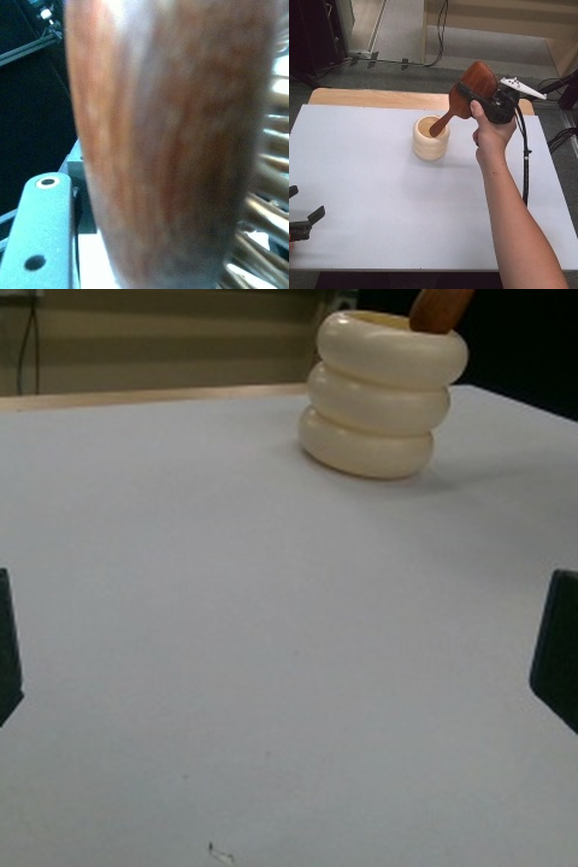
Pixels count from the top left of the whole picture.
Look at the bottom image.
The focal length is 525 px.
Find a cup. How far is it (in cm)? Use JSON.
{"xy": [379, 396], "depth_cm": 34.8}
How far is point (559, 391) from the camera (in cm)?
77.8
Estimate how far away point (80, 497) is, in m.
0.300
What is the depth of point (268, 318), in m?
1.707
